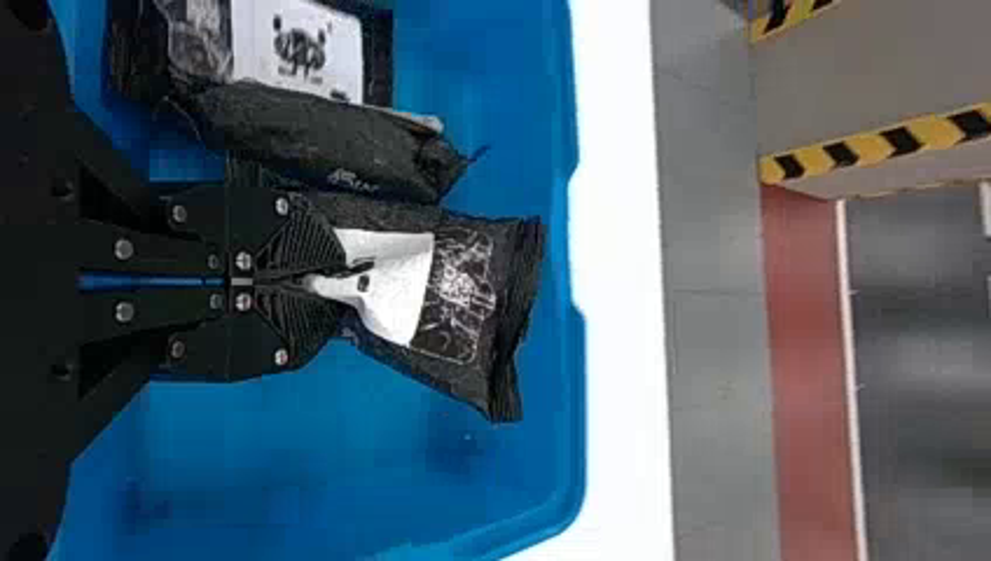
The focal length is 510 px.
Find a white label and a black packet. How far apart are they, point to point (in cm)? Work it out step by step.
White label: at (298, 38), depth: about 24.8 cm
Black packet: at (188, 45), depth: about 20.8 cm
Offset in the image plane: about 3.7 cm
Depth offset = 24.8 - 20.8 = 4.0 cm
Straight-line distance = sqrt(offset in the image plane^2 + depth offset^2) = sqrt(3.7^2 + 4.0^2) = 5.4 cm
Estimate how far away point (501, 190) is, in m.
0.319
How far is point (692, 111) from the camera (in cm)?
188.5
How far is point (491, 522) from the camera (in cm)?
24.7
